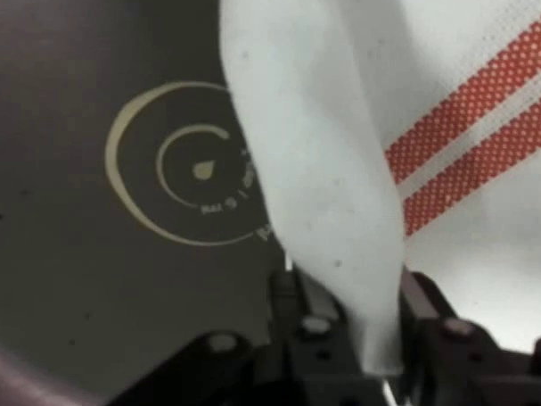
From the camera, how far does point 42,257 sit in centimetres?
22.6

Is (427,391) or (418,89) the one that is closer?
(427,391)

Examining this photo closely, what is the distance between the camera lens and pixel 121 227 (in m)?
0.221

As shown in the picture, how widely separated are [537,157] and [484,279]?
3.6cm

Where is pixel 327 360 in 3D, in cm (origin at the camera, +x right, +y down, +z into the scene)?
(1.0, 2.8, 11.8)

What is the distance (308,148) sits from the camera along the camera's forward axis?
14.2 cm

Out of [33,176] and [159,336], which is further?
[159,336]

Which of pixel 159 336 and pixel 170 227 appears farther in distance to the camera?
pixel 159 336

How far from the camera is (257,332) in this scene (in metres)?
0.244

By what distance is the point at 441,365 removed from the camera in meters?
0.121

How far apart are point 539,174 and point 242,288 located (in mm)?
107

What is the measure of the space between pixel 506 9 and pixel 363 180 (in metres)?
0.054

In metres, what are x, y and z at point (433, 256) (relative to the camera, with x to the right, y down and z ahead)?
(0.044, 0.015, 0.182)

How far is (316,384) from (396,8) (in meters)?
0.093

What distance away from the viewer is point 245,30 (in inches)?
5.68

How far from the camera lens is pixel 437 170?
0.572 ft

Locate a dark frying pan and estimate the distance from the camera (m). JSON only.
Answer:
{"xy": [3, 169], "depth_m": 0.207}

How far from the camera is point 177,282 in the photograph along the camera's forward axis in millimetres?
233
